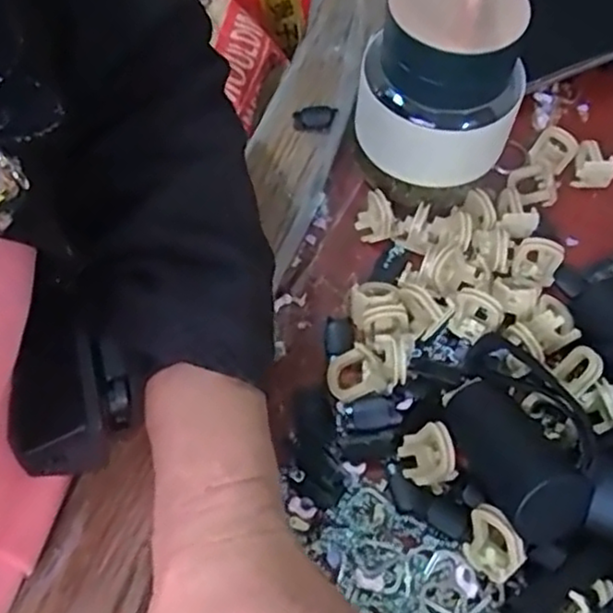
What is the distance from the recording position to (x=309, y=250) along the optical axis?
0.35 metres

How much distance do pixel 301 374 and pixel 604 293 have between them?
0.15 metres

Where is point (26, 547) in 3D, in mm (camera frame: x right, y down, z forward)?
(-96, 82, 257)

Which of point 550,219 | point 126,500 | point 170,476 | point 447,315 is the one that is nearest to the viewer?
point 170,476

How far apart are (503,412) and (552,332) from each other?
5.6cm

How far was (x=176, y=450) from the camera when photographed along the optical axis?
227 millimetres

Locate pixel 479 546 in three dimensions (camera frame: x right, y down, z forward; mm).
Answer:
(67, 92, 277)

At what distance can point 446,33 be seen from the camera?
0.878ft

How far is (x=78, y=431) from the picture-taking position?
0.25 m

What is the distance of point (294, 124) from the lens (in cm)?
37.0

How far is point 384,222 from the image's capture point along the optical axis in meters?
0.34

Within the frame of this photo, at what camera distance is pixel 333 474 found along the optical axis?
29.5 cm

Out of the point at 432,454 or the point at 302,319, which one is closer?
the point at 432,454

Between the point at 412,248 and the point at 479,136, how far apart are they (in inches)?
2.68

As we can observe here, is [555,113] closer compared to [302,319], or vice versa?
[302,319]

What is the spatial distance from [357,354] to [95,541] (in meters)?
0.13

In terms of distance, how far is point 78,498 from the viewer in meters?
0.28

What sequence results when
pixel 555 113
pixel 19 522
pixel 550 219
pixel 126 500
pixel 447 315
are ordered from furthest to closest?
pixel 555 113
pixel 550 219
pixel 447 315
pixel 126 500
pixel 19 522

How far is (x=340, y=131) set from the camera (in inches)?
14.43

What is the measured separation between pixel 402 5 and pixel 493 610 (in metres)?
0.24

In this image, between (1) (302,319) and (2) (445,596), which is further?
(1) (302,319)

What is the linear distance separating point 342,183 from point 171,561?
21.8 centimetres

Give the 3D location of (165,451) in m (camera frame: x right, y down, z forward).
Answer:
(-0.044, 0.045, 0.229)
